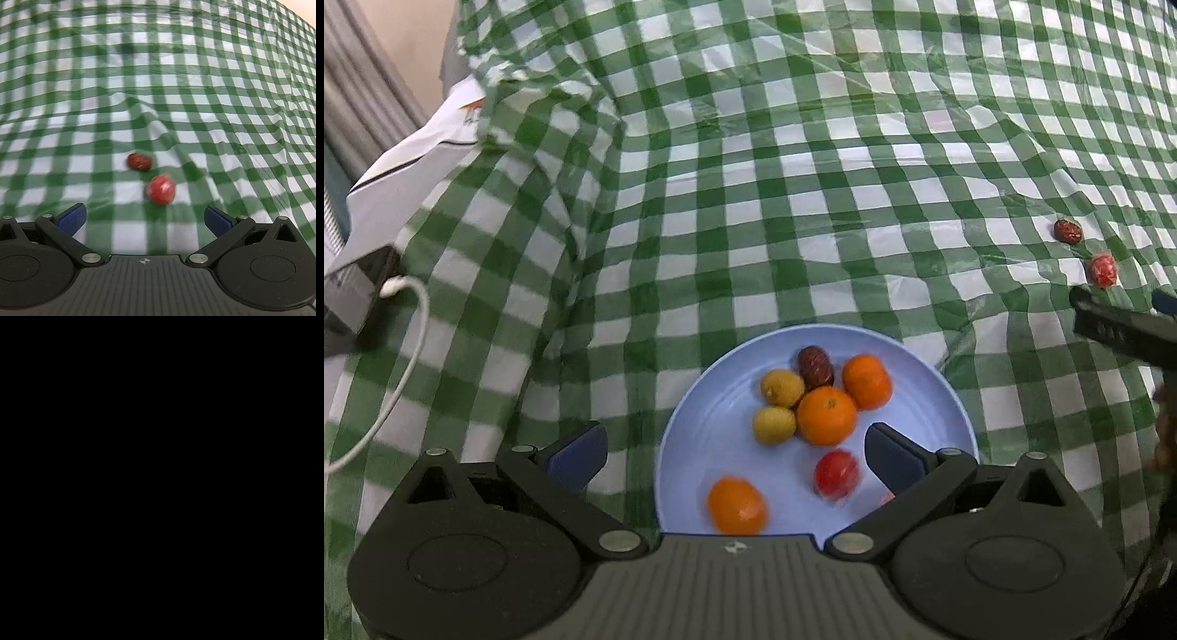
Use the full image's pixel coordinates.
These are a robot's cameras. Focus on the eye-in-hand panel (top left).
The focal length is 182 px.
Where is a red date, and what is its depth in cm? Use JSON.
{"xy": [140, 162], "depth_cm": 22.8}
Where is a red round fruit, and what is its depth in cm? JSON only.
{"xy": [162, 190], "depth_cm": 18.7}
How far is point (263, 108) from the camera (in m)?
0.361
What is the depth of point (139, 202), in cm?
19.6
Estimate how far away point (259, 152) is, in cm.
27.6
